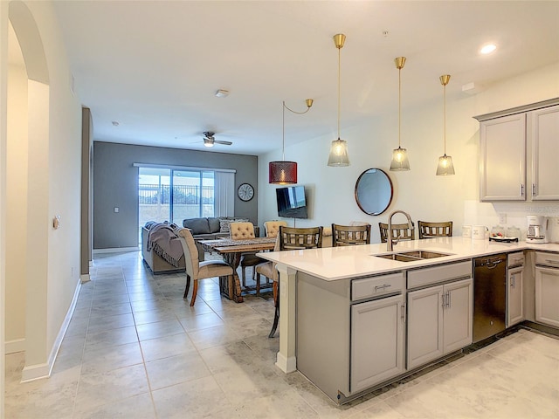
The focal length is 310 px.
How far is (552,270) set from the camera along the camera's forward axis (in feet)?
9.64

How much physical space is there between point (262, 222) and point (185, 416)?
7.66 m

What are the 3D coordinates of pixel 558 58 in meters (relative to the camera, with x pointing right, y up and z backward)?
(2.85, 1.54, -3.13)

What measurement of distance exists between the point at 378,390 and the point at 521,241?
263 centimetres

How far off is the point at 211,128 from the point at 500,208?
4963mm

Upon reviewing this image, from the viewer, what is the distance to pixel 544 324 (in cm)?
301

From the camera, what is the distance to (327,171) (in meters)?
6.52

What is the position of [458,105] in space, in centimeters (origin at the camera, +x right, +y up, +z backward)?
(240, 140, -412)

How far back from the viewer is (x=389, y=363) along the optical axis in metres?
2.06

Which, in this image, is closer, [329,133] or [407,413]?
[407,413]

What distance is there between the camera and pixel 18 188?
8.80 feet

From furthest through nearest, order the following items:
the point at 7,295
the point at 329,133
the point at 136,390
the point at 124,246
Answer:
the point at 124,246 → the point at 329,133 → the point at 7,295 → the point at 136,390

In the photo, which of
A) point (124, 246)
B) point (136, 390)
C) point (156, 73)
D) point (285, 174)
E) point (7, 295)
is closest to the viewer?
point (136, 390)

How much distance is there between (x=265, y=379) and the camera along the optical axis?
2234 millimetres

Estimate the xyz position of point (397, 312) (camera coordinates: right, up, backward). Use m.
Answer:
(0.80, -0.70, -2.09)

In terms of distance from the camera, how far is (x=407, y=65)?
3.29m

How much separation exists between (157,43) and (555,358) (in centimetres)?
443

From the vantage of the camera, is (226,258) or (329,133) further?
(329,133)

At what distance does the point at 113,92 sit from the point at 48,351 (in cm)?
326

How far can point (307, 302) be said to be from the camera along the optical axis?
2.23 metres

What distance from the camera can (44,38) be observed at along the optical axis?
6.77 ft

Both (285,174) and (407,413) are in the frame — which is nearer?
(407,413)

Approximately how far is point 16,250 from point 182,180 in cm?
620
